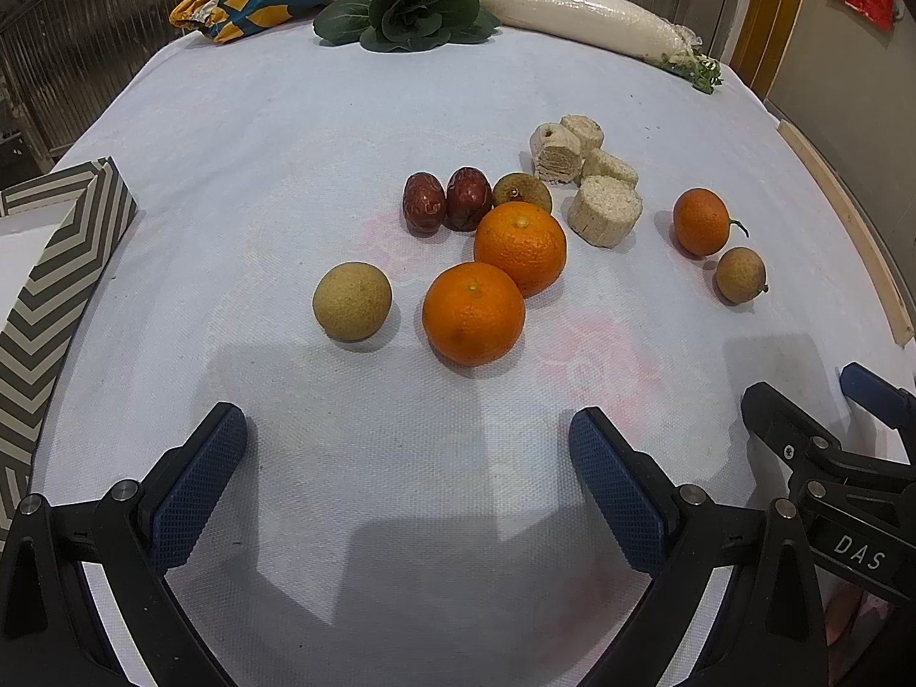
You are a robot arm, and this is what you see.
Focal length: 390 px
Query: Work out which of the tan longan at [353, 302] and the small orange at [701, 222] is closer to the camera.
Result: tan longan
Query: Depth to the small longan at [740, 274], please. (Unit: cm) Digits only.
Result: 12.6
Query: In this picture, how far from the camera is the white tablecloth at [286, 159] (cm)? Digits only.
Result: 18.9
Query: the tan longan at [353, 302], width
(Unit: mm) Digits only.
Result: 26
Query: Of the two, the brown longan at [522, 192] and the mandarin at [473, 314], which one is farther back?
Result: brown longan
